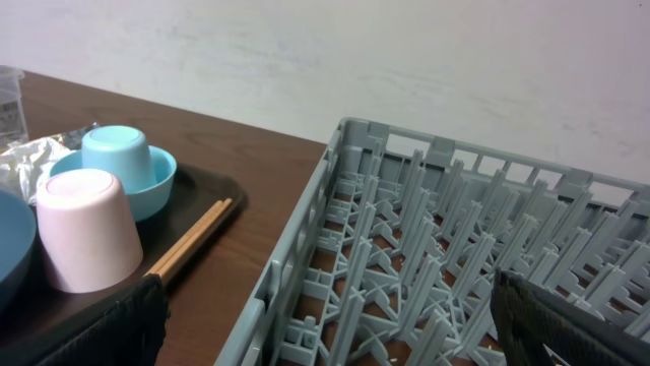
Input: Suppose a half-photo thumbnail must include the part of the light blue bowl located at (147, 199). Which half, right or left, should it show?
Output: left
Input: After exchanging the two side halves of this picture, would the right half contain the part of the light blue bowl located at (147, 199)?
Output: yes
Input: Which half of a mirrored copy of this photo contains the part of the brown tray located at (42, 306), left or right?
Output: right
